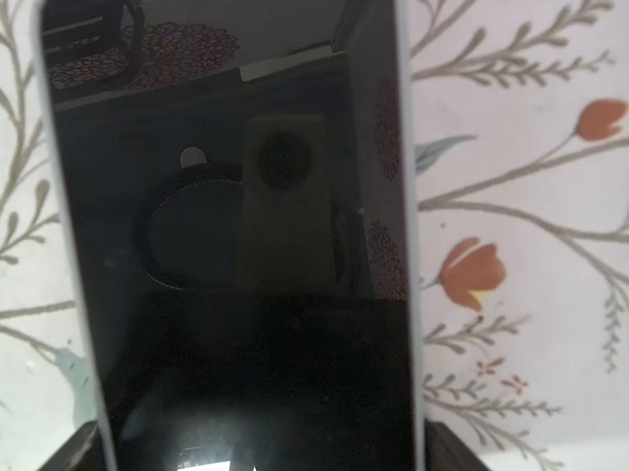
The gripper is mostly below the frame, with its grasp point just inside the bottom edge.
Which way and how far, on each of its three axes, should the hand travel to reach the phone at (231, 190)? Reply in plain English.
You'd move 0.7 cm to the left, 5.6 cm up and 1.7 cm forward.
